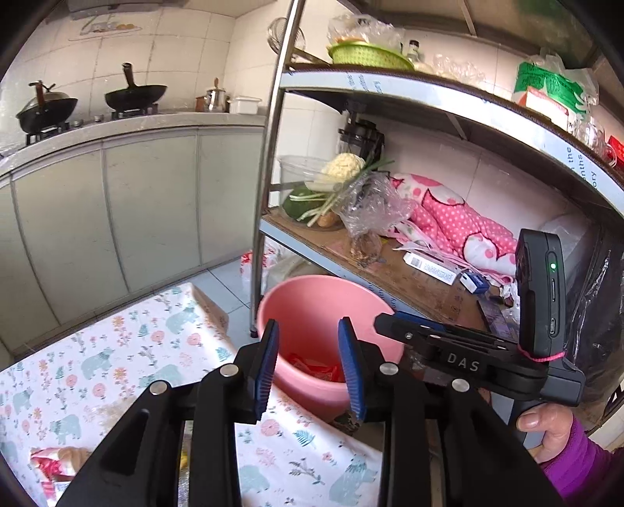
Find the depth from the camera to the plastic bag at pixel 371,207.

53.9 cm.

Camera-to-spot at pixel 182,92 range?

99.4 cm.

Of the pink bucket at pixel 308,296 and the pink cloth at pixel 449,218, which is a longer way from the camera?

The pink cloth.

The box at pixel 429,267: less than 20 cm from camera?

No.

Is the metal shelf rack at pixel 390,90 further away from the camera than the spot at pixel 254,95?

No.

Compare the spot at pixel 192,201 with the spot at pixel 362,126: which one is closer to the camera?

The spot at pixel 362,126.

